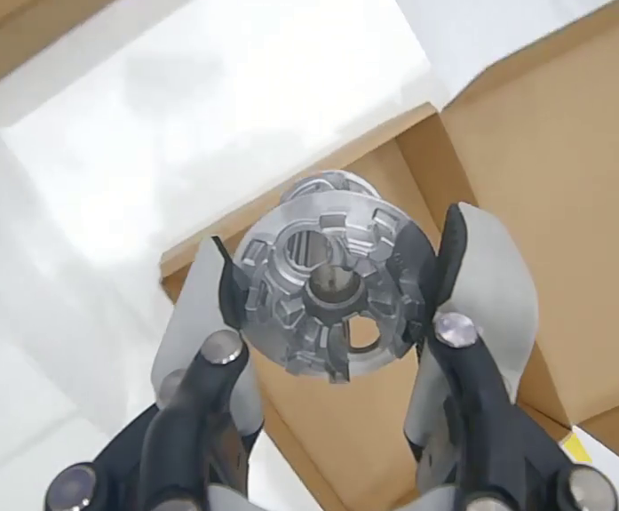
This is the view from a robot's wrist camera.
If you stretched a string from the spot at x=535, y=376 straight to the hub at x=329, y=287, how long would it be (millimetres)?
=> 329 mm
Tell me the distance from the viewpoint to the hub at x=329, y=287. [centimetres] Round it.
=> 12 cm
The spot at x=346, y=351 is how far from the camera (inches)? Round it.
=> 5 in
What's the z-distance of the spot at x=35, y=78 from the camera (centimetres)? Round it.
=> 27 cm
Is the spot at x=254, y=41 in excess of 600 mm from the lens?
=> no
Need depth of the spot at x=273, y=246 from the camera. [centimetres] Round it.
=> 11 cm
